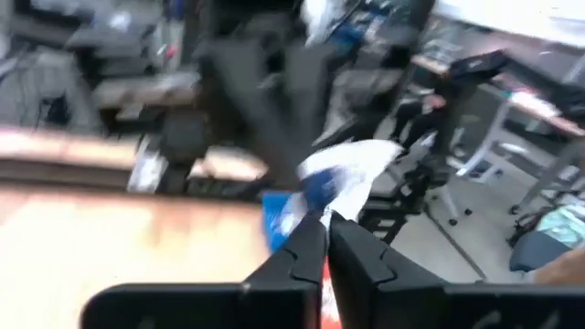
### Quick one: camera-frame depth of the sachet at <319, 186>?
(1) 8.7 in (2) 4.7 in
2

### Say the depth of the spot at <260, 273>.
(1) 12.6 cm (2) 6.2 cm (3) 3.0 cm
2

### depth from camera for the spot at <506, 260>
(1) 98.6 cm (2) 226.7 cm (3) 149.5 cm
2

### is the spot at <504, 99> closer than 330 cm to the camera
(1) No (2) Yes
2

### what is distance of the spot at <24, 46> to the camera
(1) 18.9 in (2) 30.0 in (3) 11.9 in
2

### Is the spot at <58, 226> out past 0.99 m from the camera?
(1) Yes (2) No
2

